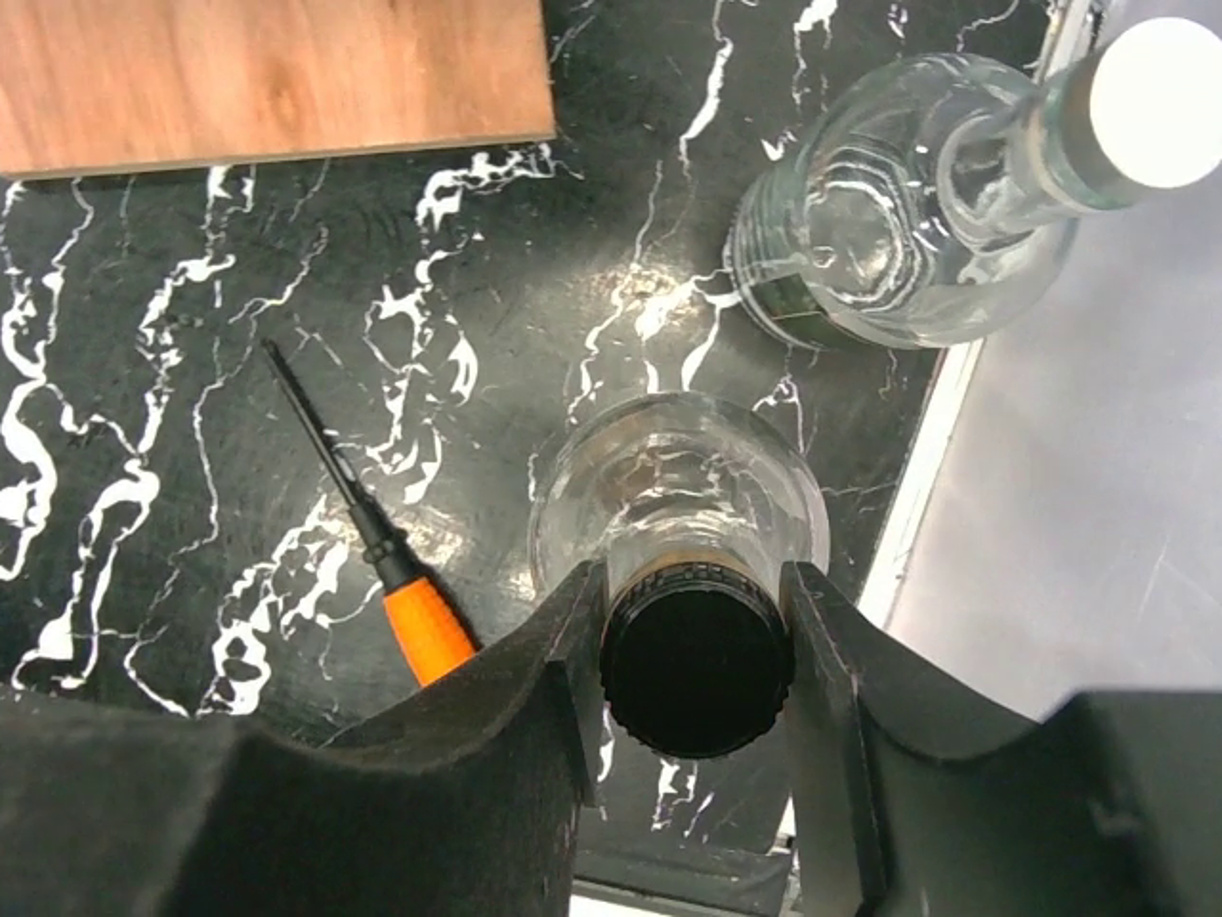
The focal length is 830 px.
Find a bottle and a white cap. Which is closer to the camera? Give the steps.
Bottle: pixel (902, 234), depth ≈ 24.8 cm
White cap: pixel (1165, 81), depth ≈ 16.0 cm
Compare the depths: 16.0 < 24.8
Closer to the camera: white cap
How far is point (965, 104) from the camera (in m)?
0.23
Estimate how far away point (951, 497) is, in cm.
41.5
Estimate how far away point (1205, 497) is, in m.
0.26
